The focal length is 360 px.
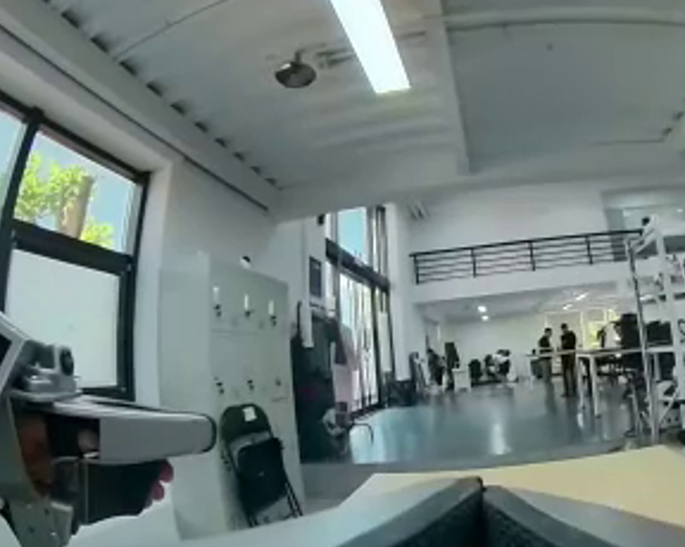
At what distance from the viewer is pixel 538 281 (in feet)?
13.626

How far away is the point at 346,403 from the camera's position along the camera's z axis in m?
3.754

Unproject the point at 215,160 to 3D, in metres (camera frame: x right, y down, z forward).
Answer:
(-0.990, -0.845, 2.865)

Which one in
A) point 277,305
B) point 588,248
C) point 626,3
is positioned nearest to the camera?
point 626,3

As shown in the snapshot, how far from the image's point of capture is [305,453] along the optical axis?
3.311 meters

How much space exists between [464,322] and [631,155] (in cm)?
313.5

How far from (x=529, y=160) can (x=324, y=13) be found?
75.19 inches

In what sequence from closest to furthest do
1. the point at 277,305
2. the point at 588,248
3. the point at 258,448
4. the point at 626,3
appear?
the point at 626,3 → the point at 258,448 → the point at 277,305 → the point at 588,248

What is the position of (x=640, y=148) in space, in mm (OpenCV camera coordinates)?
(2404, -1181, 2270)

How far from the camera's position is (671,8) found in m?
1.129

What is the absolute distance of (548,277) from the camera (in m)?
4.113

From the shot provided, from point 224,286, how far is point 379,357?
2.769 metres

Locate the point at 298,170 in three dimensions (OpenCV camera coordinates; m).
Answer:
(-0.403, -0.890, 3.266)

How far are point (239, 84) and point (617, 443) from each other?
3642 mm

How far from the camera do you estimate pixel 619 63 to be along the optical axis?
1.608m

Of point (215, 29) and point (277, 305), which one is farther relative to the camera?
point (277, 305)

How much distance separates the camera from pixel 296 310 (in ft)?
12.066

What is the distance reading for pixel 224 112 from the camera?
8.266ft

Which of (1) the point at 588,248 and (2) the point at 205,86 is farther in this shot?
(1) the point at 588,248

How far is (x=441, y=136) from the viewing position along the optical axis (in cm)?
266.3

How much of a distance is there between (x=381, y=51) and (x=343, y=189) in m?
1.788

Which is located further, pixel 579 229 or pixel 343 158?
pixel 579 229

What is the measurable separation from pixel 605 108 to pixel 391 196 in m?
1.882
